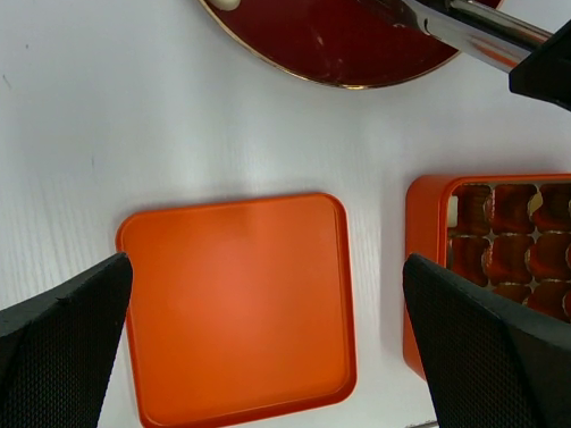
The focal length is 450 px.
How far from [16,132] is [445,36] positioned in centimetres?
30.0

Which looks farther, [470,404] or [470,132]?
[470,132]

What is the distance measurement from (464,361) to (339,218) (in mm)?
277

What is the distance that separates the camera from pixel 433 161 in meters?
0.398

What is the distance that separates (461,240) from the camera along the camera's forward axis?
1.233 ft

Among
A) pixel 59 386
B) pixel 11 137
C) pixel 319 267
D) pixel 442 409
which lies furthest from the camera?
pixel 319 267

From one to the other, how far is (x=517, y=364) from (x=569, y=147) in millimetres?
427

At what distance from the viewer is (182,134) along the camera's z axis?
344 millimetres

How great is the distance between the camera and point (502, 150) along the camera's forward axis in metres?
0.413

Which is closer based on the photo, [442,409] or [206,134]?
[442,409]

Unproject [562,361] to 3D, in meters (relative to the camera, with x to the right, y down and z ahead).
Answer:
(0.043, 0.023, 0.070)

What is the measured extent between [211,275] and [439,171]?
0.220 metres

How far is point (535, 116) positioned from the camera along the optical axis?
41.7 centimetres

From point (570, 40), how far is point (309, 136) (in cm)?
20.0

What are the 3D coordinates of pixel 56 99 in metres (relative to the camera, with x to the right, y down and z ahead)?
(-0.168, -0.084, 0.320)

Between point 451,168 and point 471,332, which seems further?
point 451,168

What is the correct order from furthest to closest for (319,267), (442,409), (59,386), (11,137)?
(319,267), (11,137), (442,409), (59,386)

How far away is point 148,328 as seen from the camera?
13.92 inches

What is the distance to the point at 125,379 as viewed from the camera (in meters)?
0.353

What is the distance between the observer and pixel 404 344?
40.9cm

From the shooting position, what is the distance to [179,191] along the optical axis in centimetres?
34.9

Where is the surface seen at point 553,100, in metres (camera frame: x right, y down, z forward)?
(0.136, -0.058, 0.226)

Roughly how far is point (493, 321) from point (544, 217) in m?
0.356
